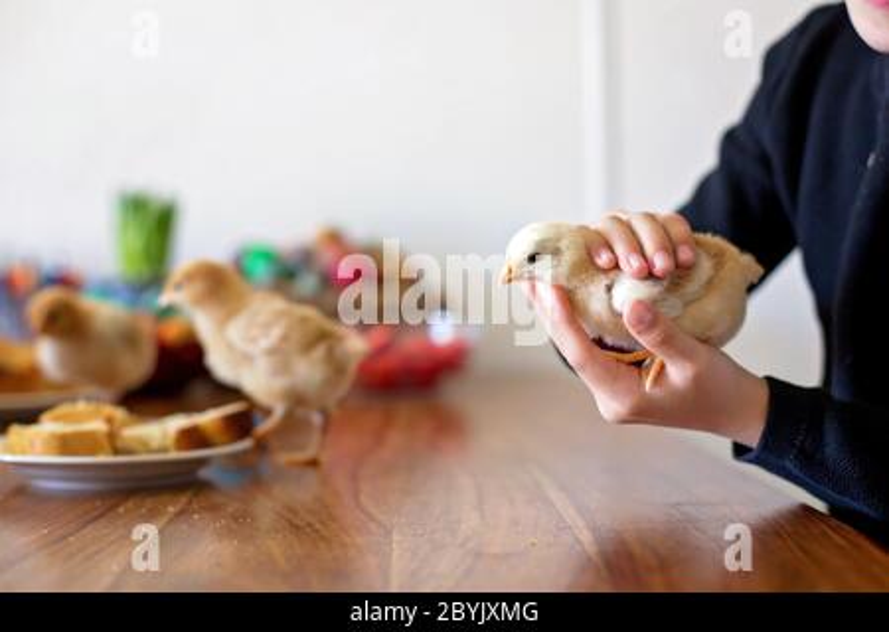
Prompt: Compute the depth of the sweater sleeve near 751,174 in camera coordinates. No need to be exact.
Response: 100 cm

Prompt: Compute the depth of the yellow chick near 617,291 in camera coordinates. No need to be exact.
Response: 73 cm

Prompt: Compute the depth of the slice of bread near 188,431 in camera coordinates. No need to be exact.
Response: 86 cm

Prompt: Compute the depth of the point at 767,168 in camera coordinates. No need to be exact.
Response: 100 cm

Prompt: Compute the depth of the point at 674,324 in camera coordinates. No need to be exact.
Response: 72 cm

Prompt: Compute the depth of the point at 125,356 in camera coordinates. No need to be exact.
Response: 108 cm

